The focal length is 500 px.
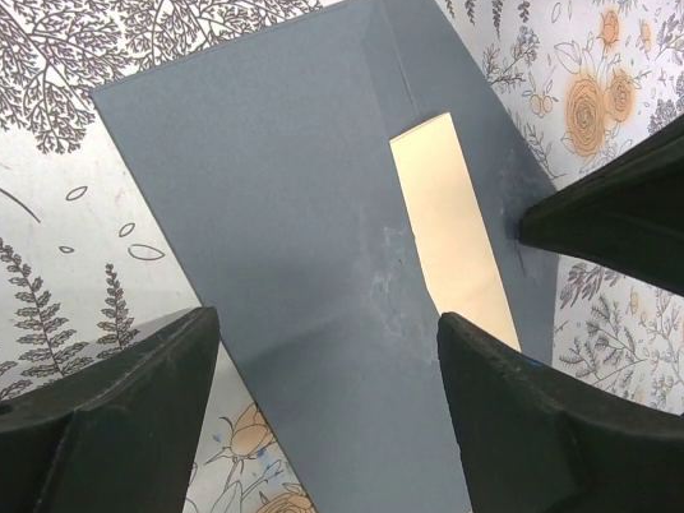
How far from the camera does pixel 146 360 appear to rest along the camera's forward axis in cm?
9.9

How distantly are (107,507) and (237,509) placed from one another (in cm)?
9.4

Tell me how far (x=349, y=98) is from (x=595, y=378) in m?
0.233

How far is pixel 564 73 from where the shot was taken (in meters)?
0.261

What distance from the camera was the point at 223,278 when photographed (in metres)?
0.153

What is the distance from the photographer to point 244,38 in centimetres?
15.3

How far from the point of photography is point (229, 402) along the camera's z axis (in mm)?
157

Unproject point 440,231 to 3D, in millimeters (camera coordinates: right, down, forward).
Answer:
(40, -10, 206)

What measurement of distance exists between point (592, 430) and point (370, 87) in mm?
146

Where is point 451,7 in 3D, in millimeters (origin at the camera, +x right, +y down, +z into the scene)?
(45, -103, 207)

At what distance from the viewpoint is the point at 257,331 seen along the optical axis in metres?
0.161

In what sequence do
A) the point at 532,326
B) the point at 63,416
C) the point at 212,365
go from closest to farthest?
the point at 63,416, the point at 212,365, the point at 532,326

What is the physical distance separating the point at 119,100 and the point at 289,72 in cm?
5.5

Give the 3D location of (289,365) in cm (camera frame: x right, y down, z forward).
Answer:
(-1.8, 3.7, 16.9)

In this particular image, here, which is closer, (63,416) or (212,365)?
(63,416)

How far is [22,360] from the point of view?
122mm

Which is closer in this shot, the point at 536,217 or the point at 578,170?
the point at 536,217

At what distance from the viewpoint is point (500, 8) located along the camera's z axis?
0.226 m

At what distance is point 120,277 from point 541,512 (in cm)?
11.4

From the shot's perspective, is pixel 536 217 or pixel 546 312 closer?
pixel 536 217

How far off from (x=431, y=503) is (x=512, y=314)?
0.307ft

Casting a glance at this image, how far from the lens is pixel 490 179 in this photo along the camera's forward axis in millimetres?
224

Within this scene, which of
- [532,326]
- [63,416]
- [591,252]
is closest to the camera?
[63,416]
